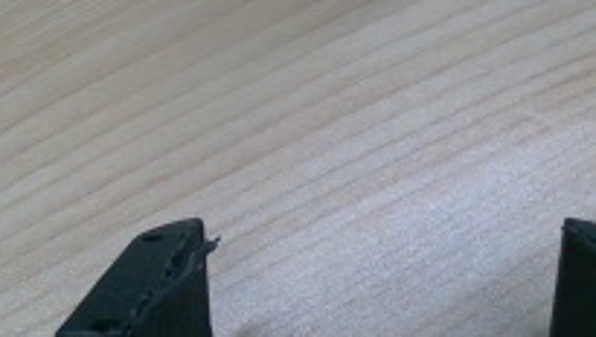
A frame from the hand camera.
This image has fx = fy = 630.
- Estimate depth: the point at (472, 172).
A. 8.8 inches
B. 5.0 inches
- B
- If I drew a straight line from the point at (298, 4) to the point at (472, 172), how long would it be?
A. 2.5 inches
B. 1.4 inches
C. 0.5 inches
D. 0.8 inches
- A
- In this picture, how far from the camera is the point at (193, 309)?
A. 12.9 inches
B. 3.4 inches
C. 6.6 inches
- B
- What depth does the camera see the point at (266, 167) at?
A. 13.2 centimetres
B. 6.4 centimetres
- A
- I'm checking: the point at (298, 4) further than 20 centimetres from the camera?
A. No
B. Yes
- A
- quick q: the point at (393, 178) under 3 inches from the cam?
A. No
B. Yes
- A
